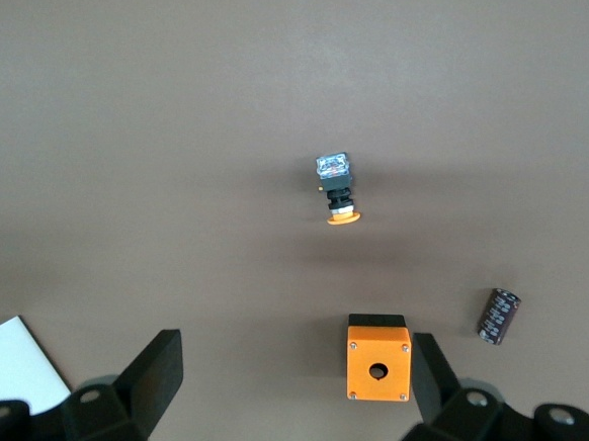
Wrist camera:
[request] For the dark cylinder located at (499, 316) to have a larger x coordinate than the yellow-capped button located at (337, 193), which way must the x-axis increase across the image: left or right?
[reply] right
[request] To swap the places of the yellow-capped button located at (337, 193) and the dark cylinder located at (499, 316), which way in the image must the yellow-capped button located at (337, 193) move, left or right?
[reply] right
